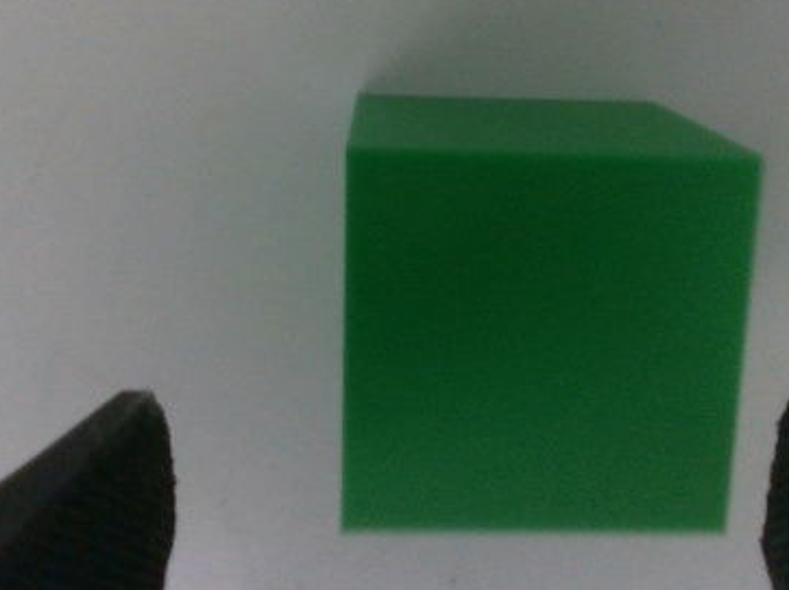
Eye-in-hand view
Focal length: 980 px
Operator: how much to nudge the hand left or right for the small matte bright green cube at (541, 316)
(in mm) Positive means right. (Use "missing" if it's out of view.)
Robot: 8
